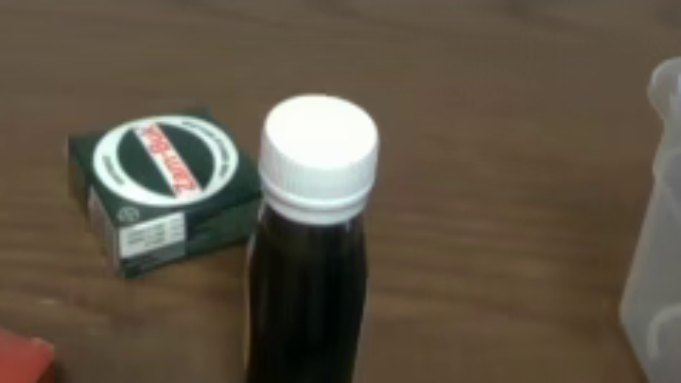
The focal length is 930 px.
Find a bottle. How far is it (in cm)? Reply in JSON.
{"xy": [322, 143], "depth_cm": 22.9}
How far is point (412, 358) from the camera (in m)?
0.315
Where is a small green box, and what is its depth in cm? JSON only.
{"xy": [163, 174], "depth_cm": 35.0}
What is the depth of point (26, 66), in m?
0.464
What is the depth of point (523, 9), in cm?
53.8
